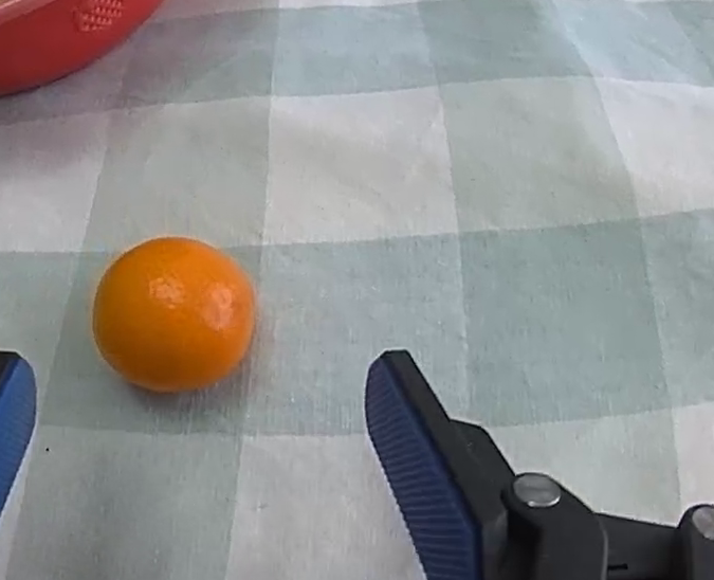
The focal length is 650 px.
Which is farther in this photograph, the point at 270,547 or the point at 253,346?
the point at 253,346

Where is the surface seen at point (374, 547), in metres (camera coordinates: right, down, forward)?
(0.006, 0.056, 0.136)

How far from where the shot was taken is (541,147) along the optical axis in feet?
0.61

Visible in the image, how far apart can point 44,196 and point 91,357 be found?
0.06 m

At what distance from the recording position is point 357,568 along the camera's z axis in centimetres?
13.3

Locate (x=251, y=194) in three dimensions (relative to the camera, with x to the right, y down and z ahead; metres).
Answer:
(-0.030, -0.027, 0.183)

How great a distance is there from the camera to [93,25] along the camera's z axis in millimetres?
188

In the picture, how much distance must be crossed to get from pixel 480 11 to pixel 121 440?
18.7cm

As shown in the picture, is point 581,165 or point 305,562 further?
point 581,165

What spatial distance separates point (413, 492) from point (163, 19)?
203 millimetres

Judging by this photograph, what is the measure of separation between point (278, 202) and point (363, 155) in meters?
0.03

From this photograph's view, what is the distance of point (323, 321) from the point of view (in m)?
0.16

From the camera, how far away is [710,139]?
0.18m

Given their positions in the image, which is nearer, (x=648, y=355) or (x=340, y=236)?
(x=648, y=355)

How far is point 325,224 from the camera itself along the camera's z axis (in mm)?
177

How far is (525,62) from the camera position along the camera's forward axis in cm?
20.6

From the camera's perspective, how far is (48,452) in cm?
14.6

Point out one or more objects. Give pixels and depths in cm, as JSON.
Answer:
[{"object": "orange", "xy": [176, 312], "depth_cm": 13.4}, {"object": "round table", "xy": [565, 56], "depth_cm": 20.7}]
